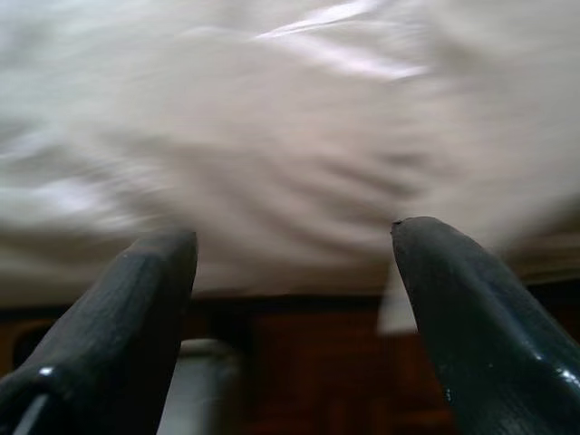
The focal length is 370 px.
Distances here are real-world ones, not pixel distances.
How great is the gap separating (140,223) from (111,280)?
0.565 feet

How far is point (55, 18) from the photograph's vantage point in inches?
9.04

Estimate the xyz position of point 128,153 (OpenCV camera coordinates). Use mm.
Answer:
(-97, -37, 220)

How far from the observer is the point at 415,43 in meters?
0.231

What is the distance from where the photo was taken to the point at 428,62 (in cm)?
22.8

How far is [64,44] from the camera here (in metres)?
0.227

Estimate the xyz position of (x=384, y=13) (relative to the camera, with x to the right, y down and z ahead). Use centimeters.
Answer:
(6.3, -13.2, 23.7)

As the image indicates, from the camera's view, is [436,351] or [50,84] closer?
[436,351]

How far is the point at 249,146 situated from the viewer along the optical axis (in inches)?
8.81

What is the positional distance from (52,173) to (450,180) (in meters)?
0.241

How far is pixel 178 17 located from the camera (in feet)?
0.764

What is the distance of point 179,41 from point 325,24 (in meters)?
0.094

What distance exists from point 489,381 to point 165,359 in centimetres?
5.9

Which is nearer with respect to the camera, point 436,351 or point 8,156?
point 436,351

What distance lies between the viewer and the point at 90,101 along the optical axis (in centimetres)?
22.3

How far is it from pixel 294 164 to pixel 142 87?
106mm

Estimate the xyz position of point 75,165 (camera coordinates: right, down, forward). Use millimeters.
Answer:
(-129, -30, 219)

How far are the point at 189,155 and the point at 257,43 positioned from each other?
8.4 cm

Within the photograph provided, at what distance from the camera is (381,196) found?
0.229 m

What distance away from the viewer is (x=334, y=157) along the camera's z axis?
226 mm

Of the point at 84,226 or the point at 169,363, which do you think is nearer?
the point at 169,363
